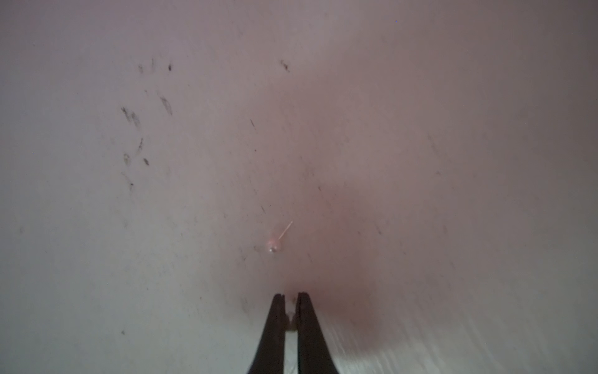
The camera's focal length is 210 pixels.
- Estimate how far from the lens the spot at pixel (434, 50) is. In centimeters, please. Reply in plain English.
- The z-distance from the camera to the spot at pixel (434, 50) is 9 centimetres.
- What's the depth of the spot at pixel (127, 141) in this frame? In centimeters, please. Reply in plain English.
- The spot at pixel (127, 141) appears at a camera distance of 13 centimetres.
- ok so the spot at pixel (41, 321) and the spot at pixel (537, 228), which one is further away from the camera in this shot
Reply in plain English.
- Between the spot at pixel (41, 321) and the spot at pixel (537, 228), the more distant from the lens is the spot at pixel (41, 321).
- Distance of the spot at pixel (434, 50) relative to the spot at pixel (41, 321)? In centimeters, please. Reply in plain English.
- The spot at pixel (41, 321) and the spot at pixel (434, 50) sit about 27 centimetres from each other.
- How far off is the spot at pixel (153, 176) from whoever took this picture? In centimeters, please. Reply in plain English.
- Relative to the camera, the spot at pixel (153, 176) sits at a depth of 12 centimetres.
